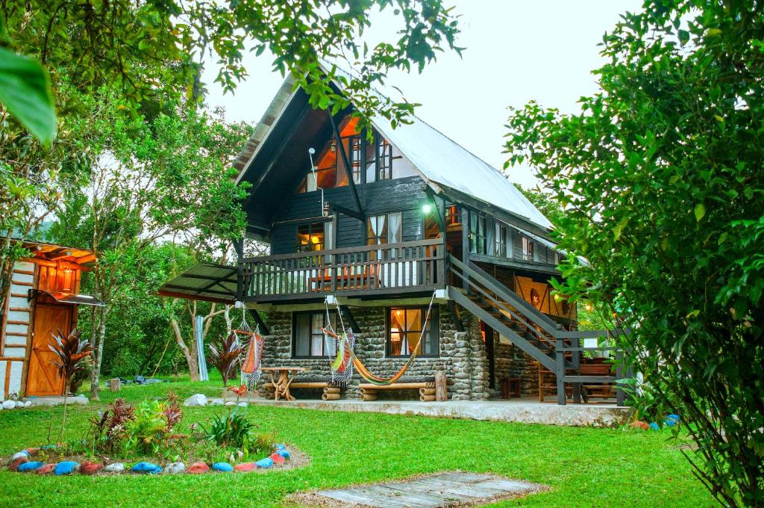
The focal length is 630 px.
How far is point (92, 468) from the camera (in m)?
7.04
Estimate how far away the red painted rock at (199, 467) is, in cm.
724.8
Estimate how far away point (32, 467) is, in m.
7.24
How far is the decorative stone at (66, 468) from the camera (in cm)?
703.9
